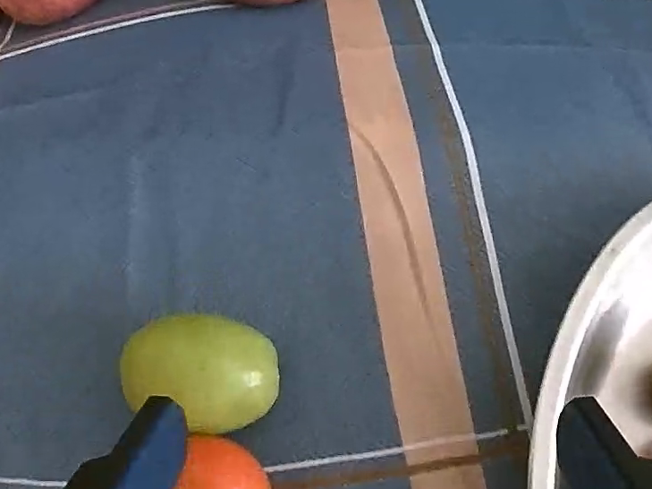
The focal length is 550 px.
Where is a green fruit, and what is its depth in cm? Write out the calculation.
Position in the image: (214, 367)
Edge pixels: (199, 314), (199, 433)
Size in the image = 433 - 314 = 119 px
Actual size: about 3.6 cm
Distance = focal length * actual size / size in the image = 550 * 3.6 / 119 = 16.6 cm
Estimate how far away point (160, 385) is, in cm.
15.3
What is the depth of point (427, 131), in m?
0.221
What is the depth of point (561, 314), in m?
0.195
